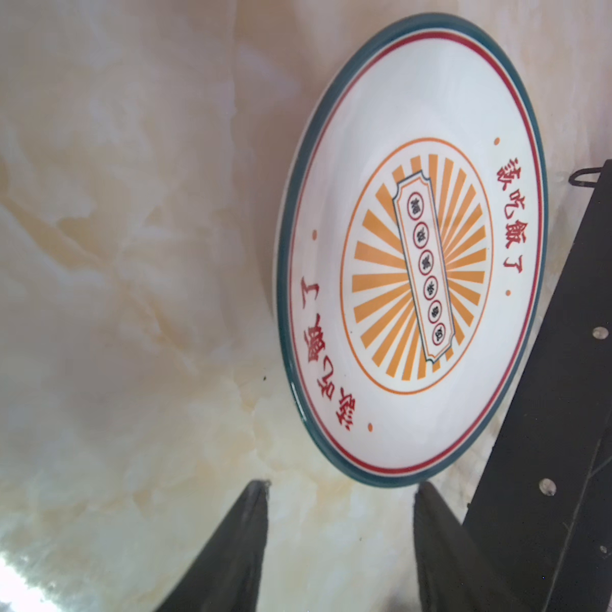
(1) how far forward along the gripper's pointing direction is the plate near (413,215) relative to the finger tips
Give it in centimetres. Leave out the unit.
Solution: 10.7
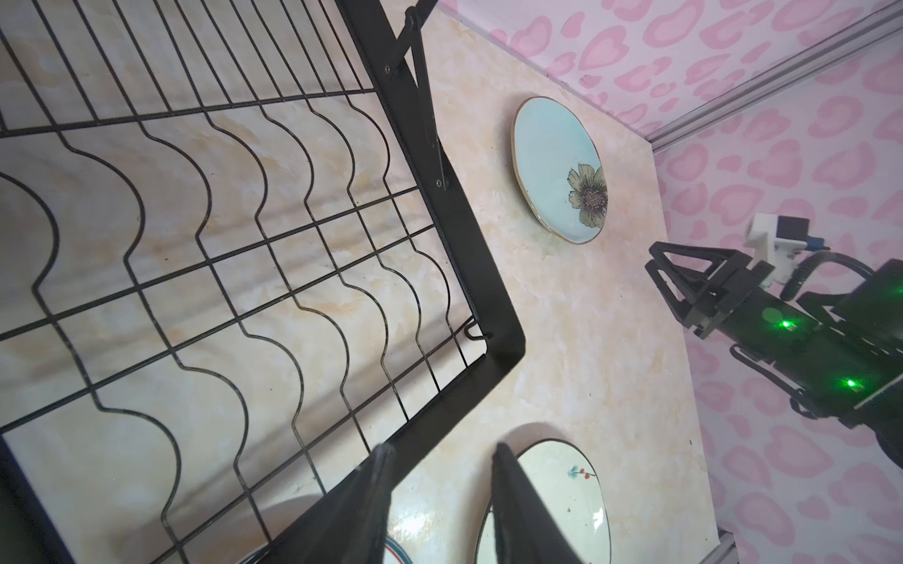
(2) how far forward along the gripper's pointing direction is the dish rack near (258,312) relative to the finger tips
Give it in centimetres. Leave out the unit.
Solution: 12.3
